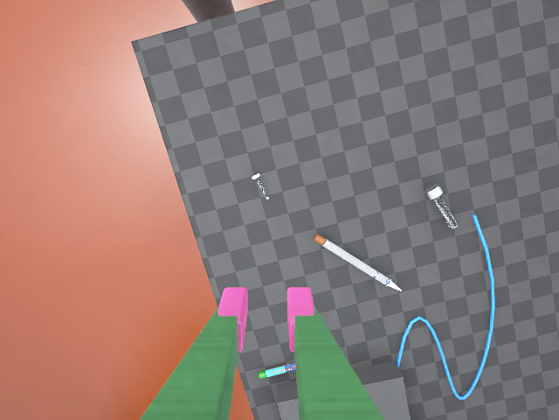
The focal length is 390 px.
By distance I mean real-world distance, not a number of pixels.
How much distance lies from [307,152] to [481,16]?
233 millimetres

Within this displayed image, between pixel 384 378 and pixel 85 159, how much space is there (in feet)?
3.268

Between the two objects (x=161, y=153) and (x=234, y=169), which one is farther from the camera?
(x=161, y=153)

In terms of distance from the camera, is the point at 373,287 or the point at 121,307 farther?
the point at 121,307

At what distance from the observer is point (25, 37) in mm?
1046

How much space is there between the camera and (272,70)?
425 mm

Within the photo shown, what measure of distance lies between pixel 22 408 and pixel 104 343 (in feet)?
1.199

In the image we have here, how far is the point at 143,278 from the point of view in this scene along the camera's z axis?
3.924 feet

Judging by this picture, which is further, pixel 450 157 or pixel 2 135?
pixel 2 135

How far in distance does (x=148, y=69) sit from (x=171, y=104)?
0.043m

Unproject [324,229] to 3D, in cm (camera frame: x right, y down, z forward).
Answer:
(5.3, 2.3, 46.4)

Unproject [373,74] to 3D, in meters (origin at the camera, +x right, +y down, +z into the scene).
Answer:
(0.102, -0.147, 0.428)

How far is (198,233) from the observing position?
1.513 feet

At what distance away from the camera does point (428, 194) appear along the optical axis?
1.452 feet

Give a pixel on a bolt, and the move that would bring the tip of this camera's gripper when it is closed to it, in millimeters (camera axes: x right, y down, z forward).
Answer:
(260, 185), offset (-17, -63, 292)

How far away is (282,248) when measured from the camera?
0.467 metres

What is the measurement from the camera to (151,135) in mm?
1107

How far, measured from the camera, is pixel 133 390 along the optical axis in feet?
4.187

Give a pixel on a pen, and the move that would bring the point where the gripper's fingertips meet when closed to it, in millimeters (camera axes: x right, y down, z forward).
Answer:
[355, 261], offset (94, 25, 311)
